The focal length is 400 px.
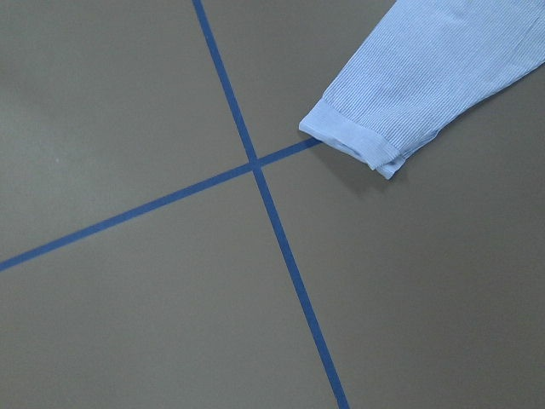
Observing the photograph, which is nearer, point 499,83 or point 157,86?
point 499,83

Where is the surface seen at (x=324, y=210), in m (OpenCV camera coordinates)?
(0.056, 0.004, 0.424)

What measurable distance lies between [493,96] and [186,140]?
33.9 centimetres

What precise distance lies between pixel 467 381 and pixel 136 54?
511 mm

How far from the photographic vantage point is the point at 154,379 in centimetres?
42.1

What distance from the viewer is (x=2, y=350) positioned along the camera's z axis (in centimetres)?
44.5

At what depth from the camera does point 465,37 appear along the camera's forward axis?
0.43 meters

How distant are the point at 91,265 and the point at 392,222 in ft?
1.10

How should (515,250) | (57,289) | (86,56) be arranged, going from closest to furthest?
(515,250) < (57,289) < (86,56)

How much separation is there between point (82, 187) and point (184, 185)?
124mm

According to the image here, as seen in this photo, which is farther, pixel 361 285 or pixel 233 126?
pixel 233 126

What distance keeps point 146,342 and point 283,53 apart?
0.36 meters

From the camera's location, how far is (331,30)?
454 millimetres

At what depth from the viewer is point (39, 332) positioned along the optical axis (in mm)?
444

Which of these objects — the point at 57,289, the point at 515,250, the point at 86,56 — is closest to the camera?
the point at 515,250

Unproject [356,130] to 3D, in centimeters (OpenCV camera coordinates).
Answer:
(8.9, -8.1, 42.3)

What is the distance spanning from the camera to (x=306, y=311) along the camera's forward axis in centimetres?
41.2

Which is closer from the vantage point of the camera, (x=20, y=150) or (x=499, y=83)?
(x=499, y=83)

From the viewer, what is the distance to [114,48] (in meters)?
0.48

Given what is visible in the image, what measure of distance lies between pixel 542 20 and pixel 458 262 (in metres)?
0.28

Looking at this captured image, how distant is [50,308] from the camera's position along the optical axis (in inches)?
17.56

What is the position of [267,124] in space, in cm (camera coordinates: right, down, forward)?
(-0.6, -9.2, 44.7)

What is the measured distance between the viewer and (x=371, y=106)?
1.422ft
